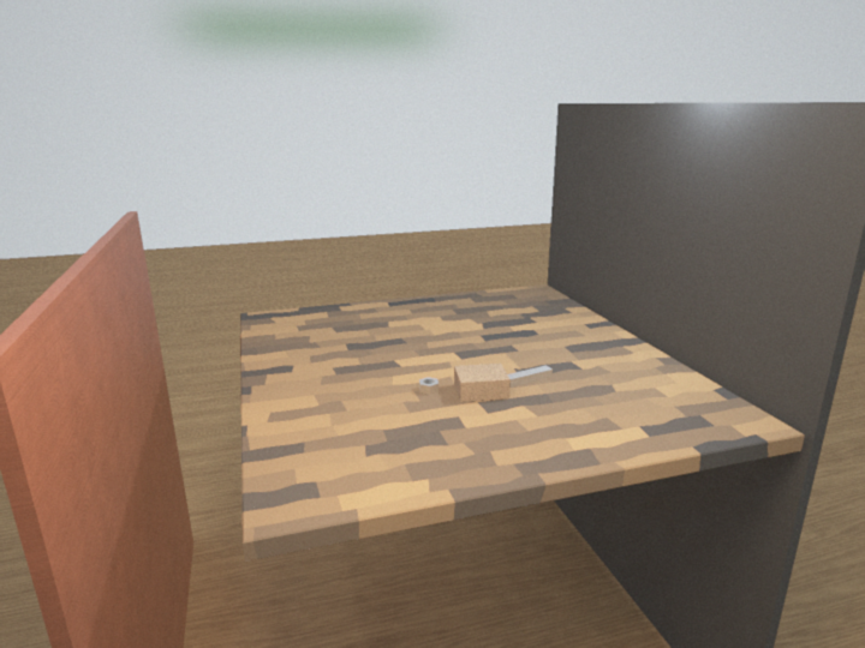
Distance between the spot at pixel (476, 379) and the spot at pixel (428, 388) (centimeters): 9
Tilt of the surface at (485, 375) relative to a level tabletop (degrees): 1
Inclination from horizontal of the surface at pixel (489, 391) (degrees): 90
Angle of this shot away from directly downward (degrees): 70
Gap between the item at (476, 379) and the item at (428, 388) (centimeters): 3
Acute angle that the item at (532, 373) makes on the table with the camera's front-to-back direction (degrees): 63
